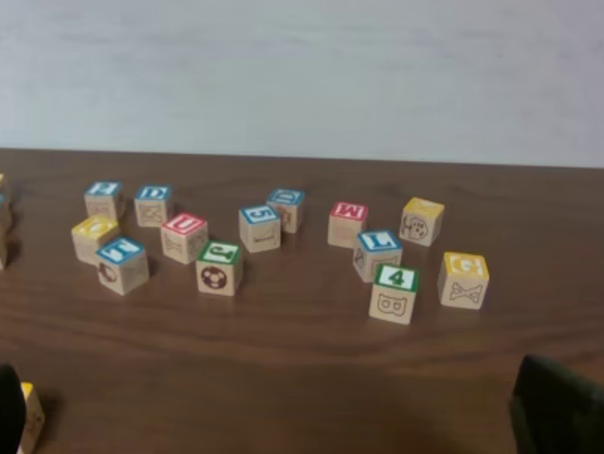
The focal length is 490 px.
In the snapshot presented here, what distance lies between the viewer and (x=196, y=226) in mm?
411

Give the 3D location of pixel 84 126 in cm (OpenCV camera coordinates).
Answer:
(-28.4, -13.1, 60.7)

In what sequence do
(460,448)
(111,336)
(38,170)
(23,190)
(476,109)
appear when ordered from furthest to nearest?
(476,109) → (38,170) → (23,190) → (111,336) → (460,448)

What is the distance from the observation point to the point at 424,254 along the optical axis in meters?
0.447

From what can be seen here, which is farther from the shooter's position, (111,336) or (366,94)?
(366,94)

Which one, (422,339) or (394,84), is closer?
(422,339)

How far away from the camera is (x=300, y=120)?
608 mm

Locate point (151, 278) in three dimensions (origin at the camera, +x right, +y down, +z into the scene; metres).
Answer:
(-0.126, 0.043, 0.394)

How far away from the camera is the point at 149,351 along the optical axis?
12.82 inches

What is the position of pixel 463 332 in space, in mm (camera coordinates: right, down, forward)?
(116, 76, 361)

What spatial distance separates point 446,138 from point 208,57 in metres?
0.310

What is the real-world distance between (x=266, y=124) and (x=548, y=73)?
33.4 centimetres

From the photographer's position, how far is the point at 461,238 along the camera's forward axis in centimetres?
47.5

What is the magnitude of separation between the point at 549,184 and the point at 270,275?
0.373 metres

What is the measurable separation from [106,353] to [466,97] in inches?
19.35

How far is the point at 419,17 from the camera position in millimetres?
551

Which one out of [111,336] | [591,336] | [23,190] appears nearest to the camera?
[111,336]

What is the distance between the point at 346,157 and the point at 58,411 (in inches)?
17.89

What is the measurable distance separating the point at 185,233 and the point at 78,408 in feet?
0.534

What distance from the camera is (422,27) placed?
0.556 m

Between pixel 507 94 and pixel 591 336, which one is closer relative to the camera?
pixel 591 336

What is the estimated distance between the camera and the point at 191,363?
31.9 cm

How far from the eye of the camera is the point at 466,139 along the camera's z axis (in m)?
0.624
